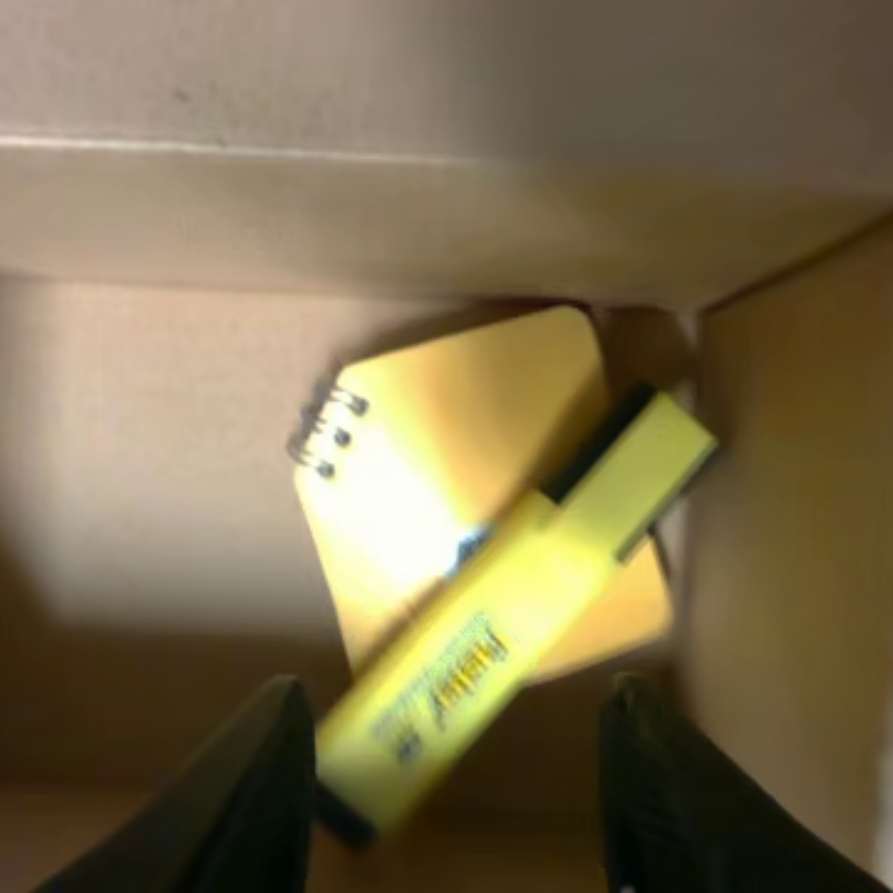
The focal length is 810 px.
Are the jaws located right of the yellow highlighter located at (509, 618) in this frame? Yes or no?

no

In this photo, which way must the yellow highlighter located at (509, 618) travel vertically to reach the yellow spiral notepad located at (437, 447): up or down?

up

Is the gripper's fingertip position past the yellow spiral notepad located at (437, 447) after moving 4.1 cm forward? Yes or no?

no

